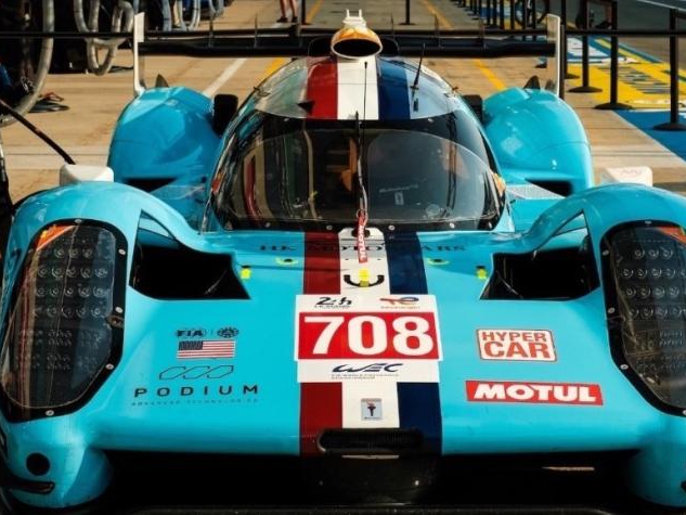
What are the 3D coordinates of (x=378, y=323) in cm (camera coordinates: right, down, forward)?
(12, 21, 448)

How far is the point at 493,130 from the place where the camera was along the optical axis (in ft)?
26.0

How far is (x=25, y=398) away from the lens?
13.5 ft

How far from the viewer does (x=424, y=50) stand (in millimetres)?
7231

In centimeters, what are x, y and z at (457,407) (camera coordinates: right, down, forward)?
(34, 44, 408)

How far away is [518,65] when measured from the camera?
21.0 meters

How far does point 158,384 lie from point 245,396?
28 cm

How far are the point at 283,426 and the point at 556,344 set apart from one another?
96 centimetres

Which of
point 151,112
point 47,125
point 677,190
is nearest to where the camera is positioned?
point 151,112

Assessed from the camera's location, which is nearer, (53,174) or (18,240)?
(18,240)

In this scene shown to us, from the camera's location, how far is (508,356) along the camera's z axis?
4328 mm

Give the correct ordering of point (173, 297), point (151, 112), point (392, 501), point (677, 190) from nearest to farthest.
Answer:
point (392, 501) → point (173, 297) → point (151, 112) → point (677, 190)

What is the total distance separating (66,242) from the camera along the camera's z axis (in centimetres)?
457

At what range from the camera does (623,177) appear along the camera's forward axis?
587cm

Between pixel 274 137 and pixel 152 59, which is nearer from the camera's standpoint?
pixel 274 137

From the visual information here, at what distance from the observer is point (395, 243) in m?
5.22

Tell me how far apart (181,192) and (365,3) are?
30331mm

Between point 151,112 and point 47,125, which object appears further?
point 47,125

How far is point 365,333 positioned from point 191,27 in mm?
22032

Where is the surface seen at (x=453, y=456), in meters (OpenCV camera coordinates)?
(0.32, 0.59, 4.05)

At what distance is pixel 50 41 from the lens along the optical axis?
1437cm

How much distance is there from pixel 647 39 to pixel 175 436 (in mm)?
22700

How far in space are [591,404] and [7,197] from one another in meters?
4.44
